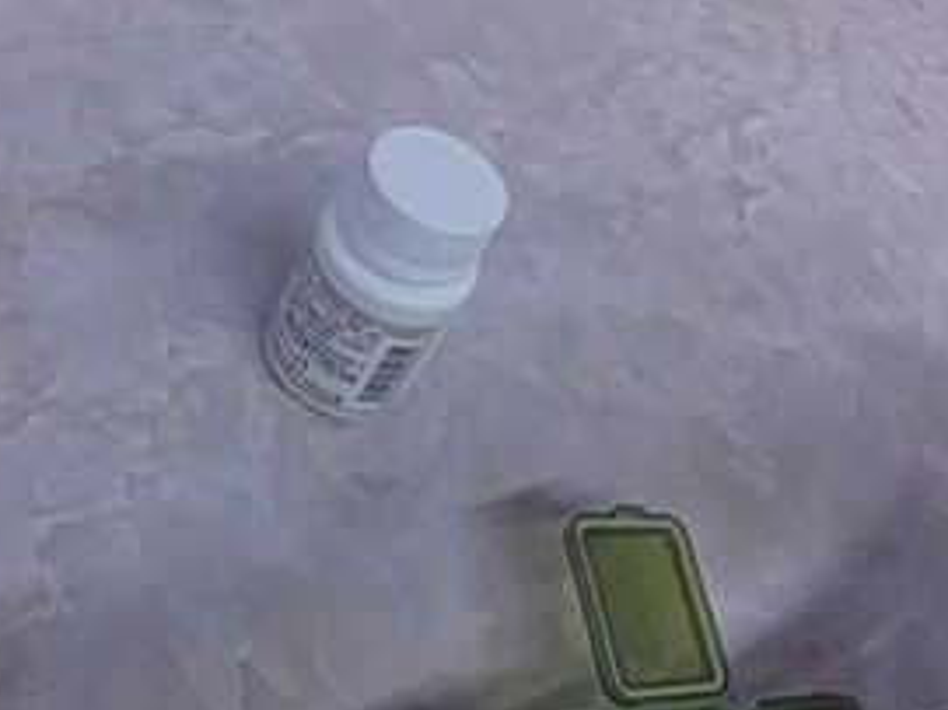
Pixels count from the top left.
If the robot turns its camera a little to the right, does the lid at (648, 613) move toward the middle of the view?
yes
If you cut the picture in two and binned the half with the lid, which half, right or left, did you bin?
right
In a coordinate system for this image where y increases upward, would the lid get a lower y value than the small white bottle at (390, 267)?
yes
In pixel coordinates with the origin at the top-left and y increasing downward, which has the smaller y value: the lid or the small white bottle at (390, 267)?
the small white bottle
